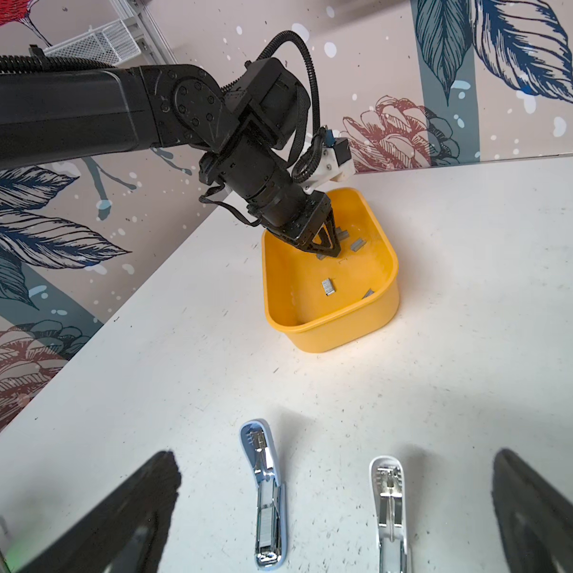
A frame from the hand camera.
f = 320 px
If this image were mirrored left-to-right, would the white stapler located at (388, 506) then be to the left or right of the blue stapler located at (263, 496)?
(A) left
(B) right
A
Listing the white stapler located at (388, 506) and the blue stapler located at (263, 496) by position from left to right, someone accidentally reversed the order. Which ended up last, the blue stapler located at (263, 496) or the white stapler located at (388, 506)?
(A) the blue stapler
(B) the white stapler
A
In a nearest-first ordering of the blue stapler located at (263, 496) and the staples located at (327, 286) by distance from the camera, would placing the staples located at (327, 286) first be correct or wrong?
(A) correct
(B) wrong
B
